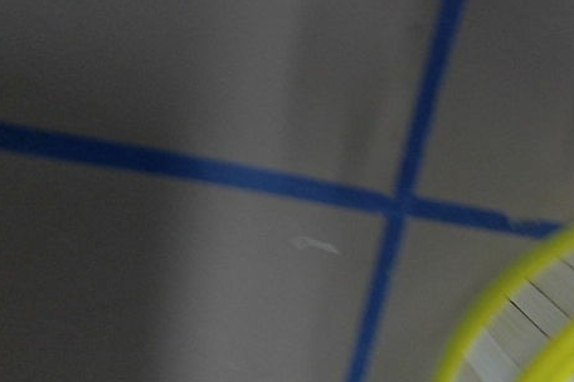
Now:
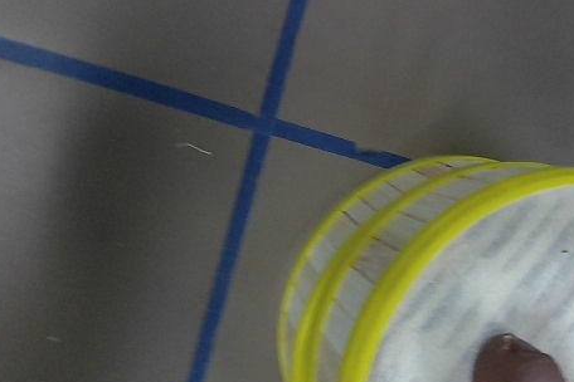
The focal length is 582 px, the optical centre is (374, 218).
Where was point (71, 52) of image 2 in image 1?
out of view
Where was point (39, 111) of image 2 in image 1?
out of view
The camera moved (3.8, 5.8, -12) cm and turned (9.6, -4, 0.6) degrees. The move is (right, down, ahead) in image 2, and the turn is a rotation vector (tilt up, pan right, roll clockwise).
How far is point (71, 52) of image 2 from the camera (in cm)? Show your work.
In image 1: out of view, so can't triangulate
Depth ≈ 32.5 cm
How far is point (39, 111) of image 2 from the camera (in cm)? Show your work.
In image 1: out of view, so can't triangulate
Depth ≈ 32.7 cm
